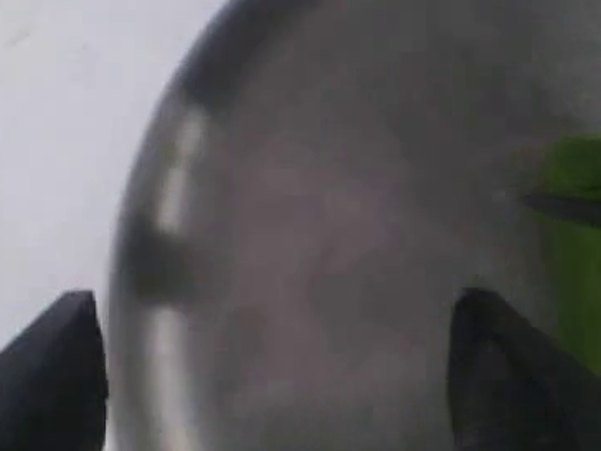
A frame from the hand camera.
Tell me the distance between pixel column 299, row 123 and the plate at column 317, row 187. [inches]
0.7 inches or so.
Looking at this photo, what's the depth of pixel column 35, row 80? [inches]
Looks like 9.0 inches.
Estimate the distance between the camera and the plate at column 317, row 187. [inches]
Maybe 8.1 inches.
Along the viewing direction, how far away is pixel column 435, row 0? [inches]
I'd say 8.6 inches.
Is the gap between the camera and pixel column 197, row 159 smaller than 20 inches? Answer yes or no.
Yes.
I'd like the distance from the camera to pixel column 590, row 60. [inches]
About 8.3 inches.
